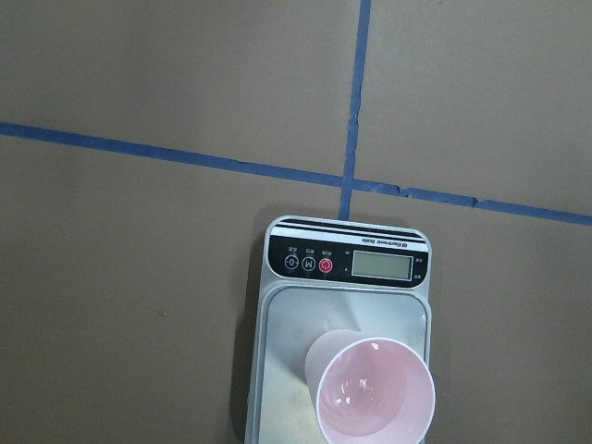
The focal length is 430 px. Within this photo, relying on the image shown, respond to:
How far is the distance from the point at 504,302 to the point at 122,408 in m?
0.355

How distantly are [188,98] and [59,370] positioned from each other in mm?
243

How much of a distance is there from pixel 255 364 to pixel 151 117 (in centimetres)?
22.1

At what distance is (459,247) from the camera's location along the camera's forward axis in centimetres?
40.7

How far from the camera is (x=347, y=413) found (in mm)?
313

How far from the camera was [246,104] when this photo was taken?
37.5 centimetres

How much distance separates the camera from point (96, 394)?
0.343m

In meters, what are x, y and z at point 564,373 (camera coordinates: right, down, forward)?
(0.265, 0.147, 0.423)

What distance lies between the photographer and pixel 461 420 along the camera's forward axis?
1.316ft

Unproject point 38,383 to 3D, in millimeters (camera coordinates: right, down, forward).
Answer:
(-202, 125, 336)

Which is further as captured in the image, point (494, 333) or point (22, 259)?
point (494, 333)

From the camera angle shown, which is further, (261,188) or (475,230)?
(475,230)

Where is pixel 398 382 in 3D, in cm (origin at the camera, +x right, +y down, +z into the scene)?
(7.1, 11.1, 30.2)

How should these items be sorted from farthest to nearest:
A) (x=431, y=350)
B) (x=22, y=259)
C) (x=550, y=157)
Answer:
1. (x=550, y=157)
2. (x=431, y=350)
3. (x=22, y=259)

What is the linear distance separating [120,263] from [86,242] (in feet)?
0.102

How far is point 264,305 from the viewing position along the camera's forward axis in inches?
13.33

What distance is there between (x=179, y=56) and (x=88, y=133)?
0.099 metres

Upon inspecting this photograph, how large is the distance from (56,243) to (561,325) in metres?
0.468

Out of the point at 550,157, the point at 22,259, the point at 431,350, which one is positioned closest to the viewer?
the point at 22,259

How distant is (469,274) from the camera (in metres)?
0.408

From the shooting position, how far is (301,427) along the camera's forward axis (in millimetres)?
342

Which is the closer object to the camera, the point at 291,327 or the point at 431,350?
the point at 291,327

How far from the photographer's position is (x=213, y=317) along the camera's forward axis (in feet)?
1.189
